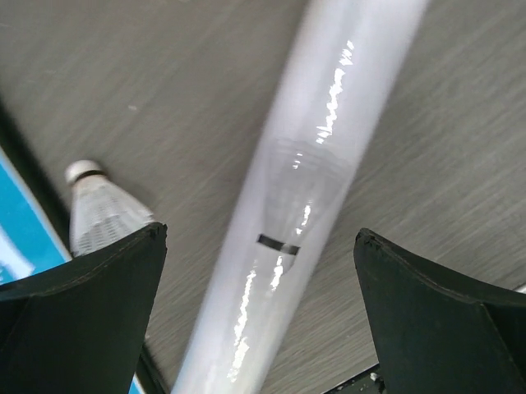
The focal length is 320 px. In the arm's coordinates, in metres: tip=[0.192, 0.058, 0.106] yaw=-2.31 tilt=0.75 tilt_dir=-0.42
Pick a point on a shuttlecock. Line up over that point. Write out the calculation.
Shuttlecock: pixel (107, 213)
Where the gripper would land: (278, 216)
Gap right in the picture ≈ -0.135 m
Gap up in the picture ≈ -0.012 m
Picture right, in the arm's axes = (cos(yaw), sin(yaw)) = (cos(-2.31), sin(-2.31)) = (-0.674, -0.739)
Picture up, in the arm's axes = (-sin(yaw), cos(yaw)) = (0.739, -0.674)
Move = gap right × picture right + gap up × picture up = -0.135 × (-0.674, -0.739) + (-0.012) × (0.739, -0.674) = (0.082, 0.108) m
Target = tip + move = (0.192, 0.058) + (0.082, 0.108) = (0.274, 0.166) m
Length of the move = √(0.082² + 0.108²) = 0.136 m
Lined up to begin with (within 0.02 m)? 0.136 ≥ 0.02, so no
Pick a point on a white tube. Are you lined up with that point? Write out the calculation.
White tube: pixel (351, 47)
Where the gripper would land: (278, 216)
Gap right in the picture ≈ 0.036 m
Gap up in the picture ≈ 0.092 m
Picture right, in the arm's axes = (cos(yaw), sin(yaw)) = (cos(-2.31), sin(-2.31)) = (-0.674, -0.739)
Picture up, in the arm's axes = (-sin(yaw), cos(yaw)) = (0.739, -0.674)
Move = gap right × picture right + gap up × picture up = 0.036 × (-0.674, -0.739) + 0.092 × (0.739, -0.674) = (0.044, -0.089) m
Target = tip + move = (0.192, 0.058) + (0.044, -0.089) = (0.236, -0.031) m
Length of the move = √(0.044² + (-0.089)²) = 0.099 m
Lined up (within 0.02 m)? 0.099 ≥ 0.02, so no
